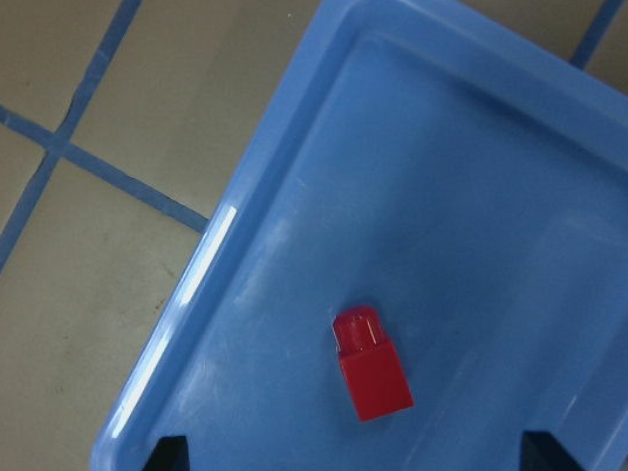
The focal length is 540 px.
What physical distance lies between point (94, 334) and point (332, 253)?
0.148 metres

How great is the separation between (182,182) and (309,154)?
75 millimetres

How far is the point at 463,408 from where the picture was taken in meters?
0.325

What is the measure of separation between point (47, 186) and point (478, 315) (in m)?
0.262

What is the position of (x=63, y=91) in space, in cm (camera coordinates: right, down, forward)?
(-14.1, -8.1, 30.8)

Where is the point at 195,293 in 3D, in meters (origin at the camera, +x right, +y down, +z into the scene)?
(-0.064, 0.031, 0.289)

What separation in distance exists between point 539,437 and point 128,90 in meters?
0.271

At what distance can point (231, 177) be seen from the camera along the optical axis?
11.24 inches

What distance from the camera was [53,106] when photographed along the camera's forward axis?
1.013 ft

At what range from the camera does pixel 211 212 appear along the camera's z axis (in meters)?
0.315

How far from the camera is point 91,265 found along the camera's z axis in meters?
0.315

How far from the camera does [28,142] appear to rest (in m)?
0.310

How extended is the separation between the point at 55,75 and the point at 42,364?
168 mm

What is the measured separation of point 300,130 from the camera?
303 mm

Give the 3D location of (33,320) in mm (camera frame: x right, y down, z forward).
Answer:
(-165, 50, 317)

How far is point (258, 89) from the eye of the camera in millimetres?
310

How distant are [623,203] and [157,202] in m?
0.270

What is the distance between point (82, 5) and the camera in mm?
305
